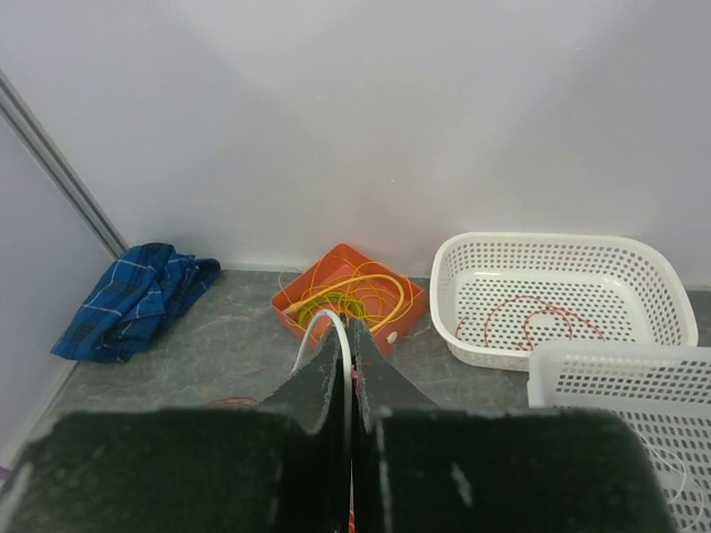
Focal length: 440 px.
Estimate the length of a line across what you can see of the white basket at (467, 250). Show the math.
Actual span ~ 36.4 cm
Edge pixels: (430, 302), (689, 302)
Apparent span = 689 - 430 = 259 px
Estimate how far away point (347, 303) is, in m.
0.77
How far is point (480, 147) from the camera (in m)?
0.63
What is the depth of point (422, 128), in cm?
62.5
